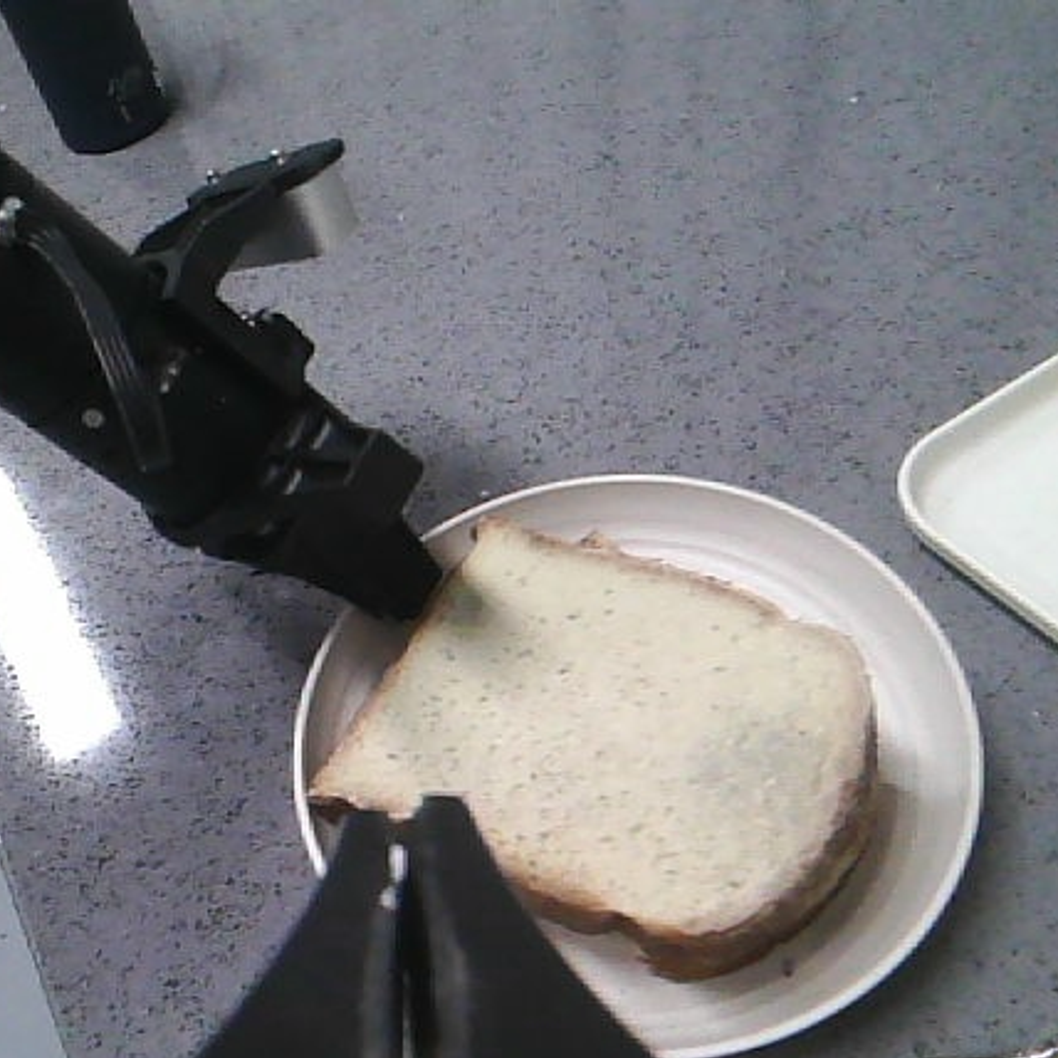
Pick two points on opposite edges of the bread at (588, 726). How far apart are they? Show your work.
Real size ≈ 13.9 cm
Edge pixels: (408, 642), (858, 854)
Size in the image = √((858 - 408)² + (854 - 642)²) = 497 px
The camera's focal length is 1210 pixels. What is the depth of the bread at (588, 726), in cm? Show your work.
Distance from the camera = focal length · real size / size in the image = 1210 · 13.9 / 497 = 33.8 cm
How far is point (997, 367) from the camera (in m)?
0.459
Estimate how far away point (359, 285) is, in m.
0.588
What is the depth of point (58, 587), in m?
0.498
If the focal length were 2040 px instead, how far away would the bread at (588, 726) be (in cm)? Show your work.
Distance from the camera = focal length · real size / size in the image = 2040 · 13.9 / 497 = 57.1 cm
